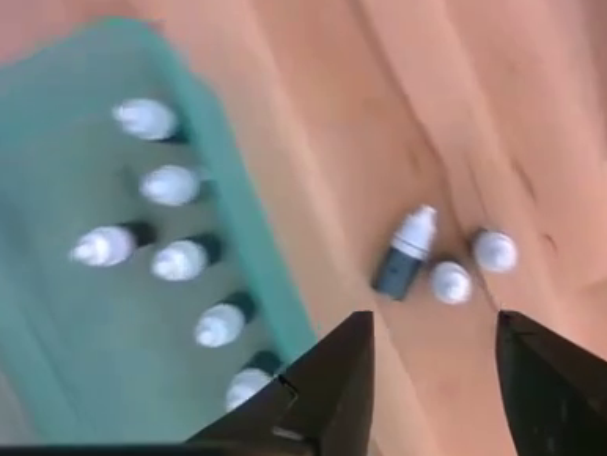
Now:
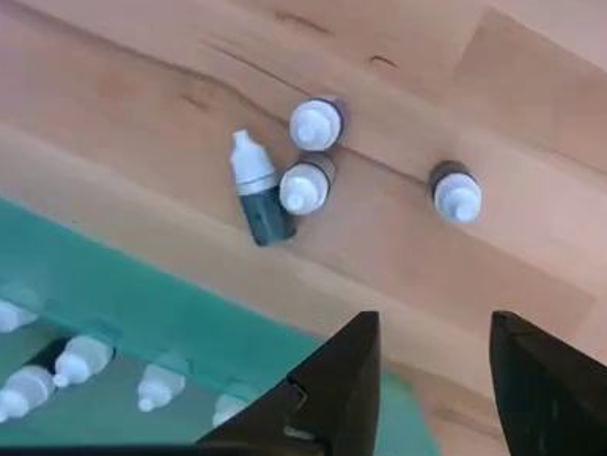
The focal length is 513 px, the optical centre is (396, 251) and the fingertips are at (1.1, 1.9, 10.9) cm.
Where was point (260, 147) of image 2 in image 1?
[434, 228]
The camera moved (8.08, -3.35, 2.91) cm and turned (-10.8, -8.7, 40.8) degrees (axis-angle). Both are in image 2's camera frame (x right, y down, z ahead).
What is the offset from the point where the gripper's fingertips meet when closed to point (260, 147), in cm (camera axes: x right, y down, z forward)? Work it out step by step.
Match in image 1: (434, 228)
Lens distortion: small
With the camera's turn undone = (434, 228) rotated by (10.8, 8.7, -40.8) degrees = (450, 88)
Disparity in x = 450 - 260 = 190 px
Pixels from centre = 450 - 396 = 54 px
Depth = (focal length · move right - pixels from centre · move ahead) / disparity = (513 · 8.08 - 54 · 2.91) / 190 = (4145.04 - 157.14) / 190 = 3987.9 / 190 = 21.0 cm
Right of the camera = (x - centre x) · depth / focal length = (260 - 396) · 21.0 / 513 = -5.6 cm
Down from the camera = (y - centre y) · depth / focal length = (147 - 251) · 21.0 / 513 = -4.3 cm
Offset = (right, down, depth) - fingertips = (-5.6, -4.3, 21.0) - (1.1, 1.9, 10.9) = (-6.7, -6.2, 10.1) cm
Would the fingertips close on that exact spot? no
